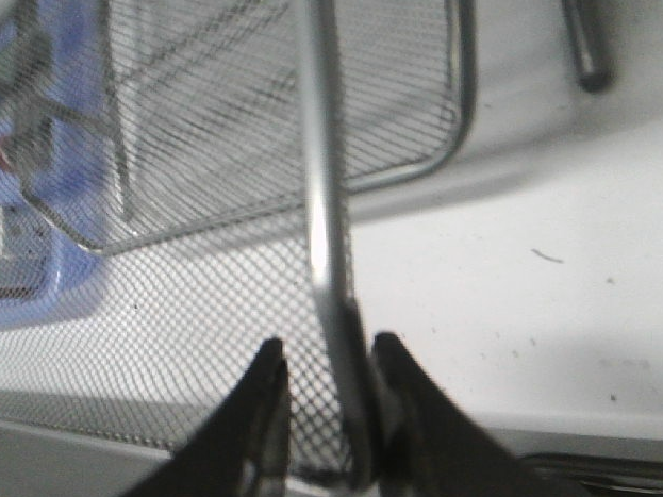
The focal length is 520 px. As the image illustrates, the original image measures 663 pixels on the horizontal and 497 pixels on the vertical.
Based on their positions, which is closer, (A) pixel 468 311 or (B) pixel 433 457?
(B) pixel 433 457

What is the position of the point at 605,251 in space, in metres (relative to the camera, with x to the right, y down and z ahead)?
(0.088, 0.001, 0.172)

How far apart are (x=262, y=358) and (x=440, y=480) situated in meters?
0.044

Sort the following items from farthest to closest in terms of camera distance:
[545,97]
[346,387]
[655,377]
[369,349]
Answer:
1. [545,97]
2. [655,377]
3. [369,349]
4. [346,387]

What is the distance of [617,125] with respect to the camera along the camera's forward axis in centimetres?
17.0

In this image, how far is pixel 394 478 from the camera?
6.5 cm

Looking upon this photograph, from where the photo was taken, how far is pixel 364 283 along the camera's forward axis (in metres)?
0.231

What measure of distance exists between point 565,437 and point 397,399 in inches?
4.86

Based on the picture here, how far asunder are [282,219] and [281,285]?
0.034 m

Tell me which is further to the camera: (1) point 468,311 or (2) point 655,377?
(1) point 468,311

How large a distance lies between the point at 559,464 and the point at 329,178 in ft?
0.496

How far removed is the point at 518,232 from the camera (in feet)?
0.620

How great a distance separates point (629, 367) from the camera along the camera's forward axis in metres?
0.167

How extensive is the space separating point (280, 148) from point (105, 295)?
0.606ft

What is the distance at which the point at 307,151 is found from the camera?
0.257 ft

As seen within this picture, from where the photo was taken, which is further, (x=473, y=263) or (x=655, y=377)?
(x=473, y=263)

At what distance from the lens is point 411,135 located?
0.218 metres

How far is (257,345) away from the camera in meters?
0.280

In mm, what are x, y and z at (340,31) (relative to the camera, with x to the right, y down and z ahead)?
(4, -98, 235)

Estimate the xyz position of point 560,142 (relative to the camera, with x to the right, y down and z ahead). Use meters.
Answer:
(0.079, -0.037, 0.181)

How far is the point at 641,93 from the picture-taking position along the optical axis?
0.166 meters

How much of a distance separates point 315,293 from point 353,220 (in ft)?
0.517

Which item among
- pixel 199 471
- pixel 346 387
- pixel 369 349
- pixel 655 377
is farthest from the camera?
pixel 655 377
